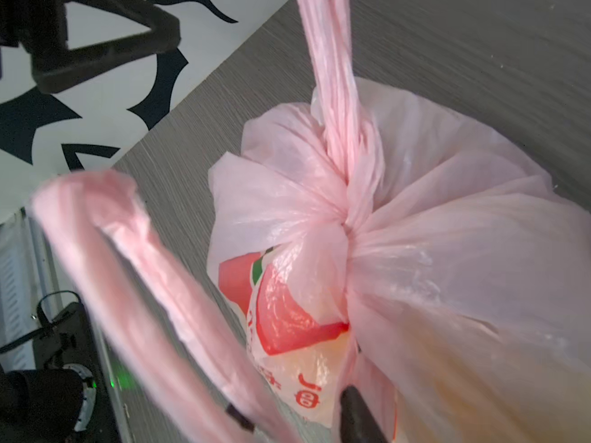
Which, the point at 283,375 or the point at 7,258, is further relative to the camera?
the point at 7,258

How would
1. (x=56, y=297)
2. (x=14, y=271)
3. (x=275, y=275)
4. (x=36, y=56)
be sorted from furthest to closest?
(x=14, y=271) → (x=56, y=297) → (x=36, y=56) → (x=275, y=275)

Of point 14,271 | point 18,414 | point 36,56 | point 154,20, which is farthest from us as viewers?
point 14,271

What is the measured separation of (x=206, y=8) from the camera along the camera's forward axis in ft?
1.450

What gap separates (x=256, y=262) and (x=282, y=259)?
0.77 inches

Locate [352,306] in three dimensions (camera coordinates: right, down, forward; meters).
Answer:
(0.022, 0.032, 0.118)

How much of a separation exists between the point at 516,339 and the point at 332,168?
8.8cm

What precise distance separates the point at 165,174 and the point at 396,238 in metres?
0.351

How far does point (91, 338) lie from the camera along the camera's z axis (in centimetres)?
33.2

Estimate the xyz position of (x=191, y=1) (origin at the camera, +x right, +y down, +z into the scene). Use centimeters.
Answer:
(-14.3, -28.5, 42.6)

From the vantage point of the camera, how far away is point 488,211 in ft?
0.355

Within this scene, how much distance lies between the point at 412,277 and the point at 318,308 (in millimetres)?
39

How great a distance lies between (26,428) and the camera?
244mm

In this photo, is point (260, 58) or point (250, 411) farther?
point (260, 58)

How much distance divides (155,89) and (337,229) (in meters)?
0.463

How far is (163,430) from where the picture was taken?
0.277 m

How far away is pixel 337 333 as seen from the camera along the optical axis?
124 millimetres

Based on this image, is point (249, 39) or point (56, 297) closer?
point (56, 297)

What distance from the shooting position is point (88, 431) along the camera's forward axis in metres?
0.291

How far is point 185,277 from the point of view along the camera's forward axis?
7.1 centimetres

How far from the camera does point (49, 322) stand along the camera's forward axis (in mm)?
355

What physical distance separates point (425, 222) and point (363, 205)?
2.4 cm

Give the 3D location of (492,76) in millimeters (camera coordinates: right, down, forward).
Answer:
(185, -127, 284)
